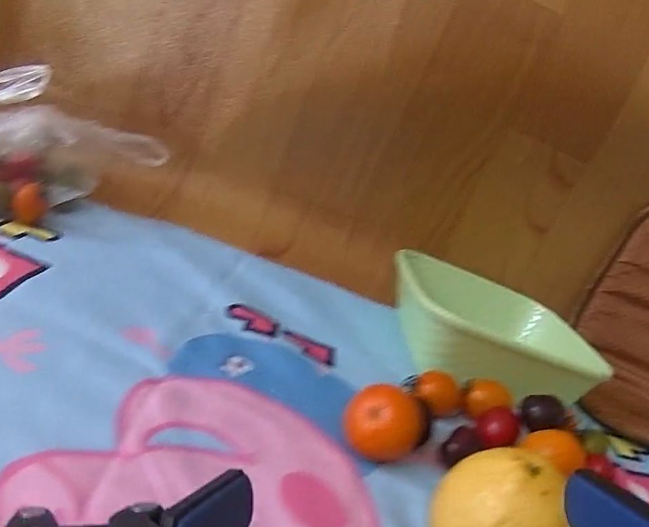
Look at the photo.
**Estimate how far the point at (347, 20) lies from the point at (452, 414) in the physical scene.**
34.3 centimeters

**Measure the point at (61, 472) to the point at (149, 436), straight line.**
4.6 centimeters

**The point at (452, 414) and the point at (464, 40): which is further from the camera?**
the point at (464, 40)

